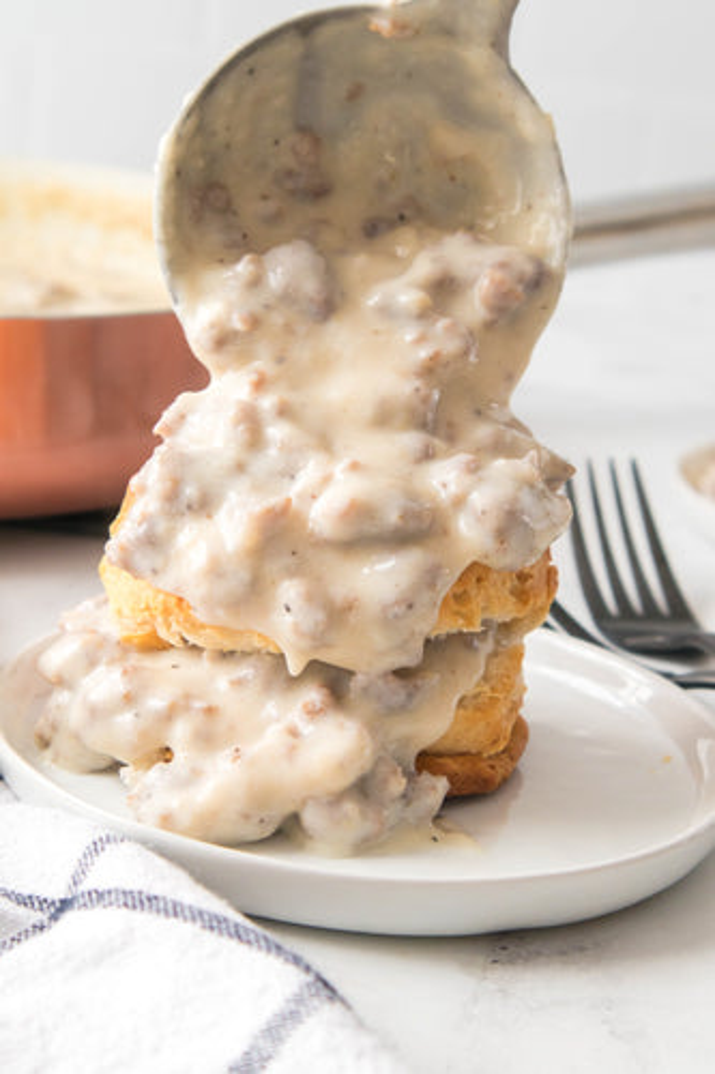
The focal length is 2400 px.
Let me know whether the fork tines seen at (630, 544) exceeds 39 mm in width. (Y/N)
N
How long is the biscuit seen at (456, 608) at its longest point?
79 mm
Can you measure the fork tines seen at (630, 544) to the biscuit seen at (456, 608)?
162 mm
